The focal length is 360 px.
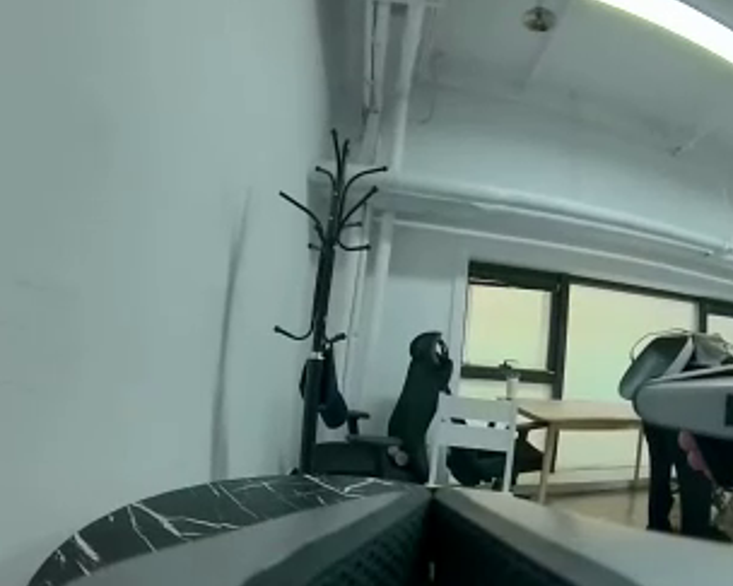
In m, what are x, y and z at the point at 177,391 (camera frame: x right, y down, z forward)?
(-0.526, 0.267, 0.947)

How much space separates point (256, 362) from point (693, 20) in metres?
2.818

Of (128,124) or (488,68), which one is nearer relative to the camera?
(128,124)

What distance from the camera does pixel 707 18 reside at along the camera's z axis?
114.2 cm

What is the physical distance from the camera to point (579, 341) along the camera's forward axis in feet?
9.001

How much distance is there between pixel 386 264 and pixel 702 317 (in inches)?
129.06

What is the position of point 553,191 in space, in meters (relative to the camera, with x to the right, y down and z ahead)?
(1.423, -0.801, 2.533)

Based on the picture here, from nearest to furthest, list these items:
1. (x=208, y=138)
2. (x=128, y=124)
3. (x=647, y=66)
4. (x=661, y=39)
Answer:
(x=128, y=124) < (x=208, y=138) < (x=661, y=39) < (x=647, y=66)

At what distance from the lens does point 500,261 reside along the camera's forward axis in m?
2.663

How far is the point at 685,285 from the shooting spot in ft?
8.857

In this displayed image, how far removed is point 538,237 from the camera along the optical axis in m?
2.511

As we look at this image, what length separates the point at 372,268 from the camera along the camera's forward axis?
2434 mm

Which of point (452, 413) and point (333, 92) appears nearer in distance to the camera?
point (452, 413)

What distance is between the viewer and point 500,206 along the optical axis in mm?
2129

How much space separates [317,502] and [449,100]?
2880mm

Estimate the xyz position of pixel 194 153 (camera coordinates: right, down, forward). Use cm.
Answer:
(-46.6, -37.2, 91.9)

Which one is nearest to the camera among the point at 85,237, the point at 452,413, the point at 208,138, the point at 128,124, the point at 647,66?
the point at 85,237

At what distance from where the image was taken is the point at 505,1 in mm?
2041

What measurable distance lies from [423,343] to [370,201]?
3.482 ft

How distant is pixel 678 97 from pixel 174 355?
391.9cm

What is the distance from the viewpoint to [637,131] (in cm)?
268.5

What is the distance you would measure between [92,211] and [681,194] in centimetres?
399.4

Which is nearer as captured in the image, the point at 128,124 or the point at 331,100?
the point at 128,124
